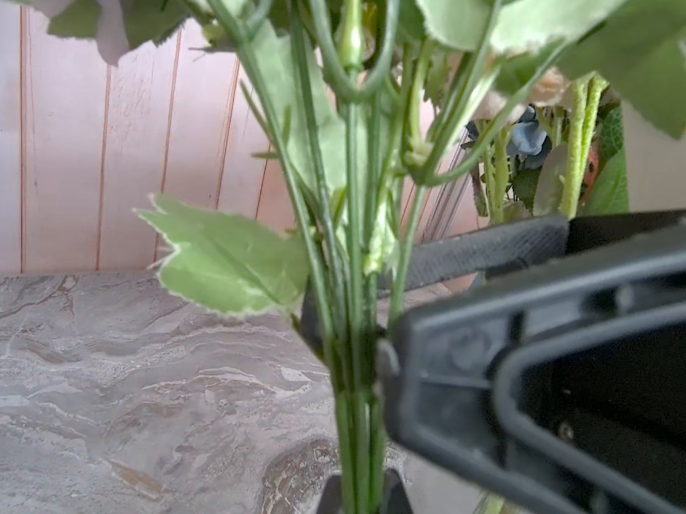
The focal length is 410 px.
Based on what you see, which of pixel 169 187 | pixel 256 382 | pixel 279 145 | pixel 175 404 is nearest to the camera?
pixel 279 145

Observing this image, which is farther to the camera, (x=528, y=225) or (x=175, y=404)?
(x=175, y=404)

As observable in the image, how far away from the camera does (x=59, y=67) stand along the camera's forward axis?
1.487 feet

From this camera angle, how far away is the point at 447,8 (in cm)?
7.3

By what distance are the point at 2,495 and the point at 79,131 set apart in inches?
13.80

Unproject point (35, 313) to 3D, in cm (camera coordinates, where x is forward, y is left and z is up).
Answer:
(44.5, 31.8, -5.5)

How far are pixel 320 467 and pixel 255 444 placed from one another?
6.4cm

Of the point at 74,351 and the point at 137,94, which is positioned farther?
the point at 137,94

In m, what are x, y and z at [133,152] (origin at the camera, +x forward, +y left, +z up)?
(0.528, 0.259, 0.122)

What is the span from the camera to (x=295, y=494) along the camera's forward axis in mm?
362

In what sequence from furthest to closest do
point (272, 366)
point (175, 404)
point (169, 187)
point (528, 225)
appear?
point (169, 187) > point (272, 366) > point (175, 404) > point (528, 225)

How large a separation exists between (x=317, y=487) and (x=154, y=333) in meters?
0.240

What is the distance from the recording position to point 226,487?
348 mm

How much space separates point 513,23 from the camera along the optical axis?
0.239 ft

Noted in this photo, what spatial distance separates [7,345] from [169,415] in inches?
6.50

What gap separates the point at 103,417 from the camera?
370 mm

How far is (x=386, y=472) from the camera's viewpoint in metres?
0.094

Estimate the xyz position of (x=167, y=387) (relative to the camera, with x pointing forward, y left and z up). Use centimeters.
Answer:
(41.6, 17.2, -12.0)

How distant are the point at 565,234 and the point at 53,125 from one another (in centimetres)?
53.7

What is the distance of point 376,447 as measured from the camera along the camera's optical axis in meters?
0.085

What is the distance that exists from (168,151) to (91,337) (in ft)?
0.772

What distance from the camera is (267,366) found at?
0.482 metres

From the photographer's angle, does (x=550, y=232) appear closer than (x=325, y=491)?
No
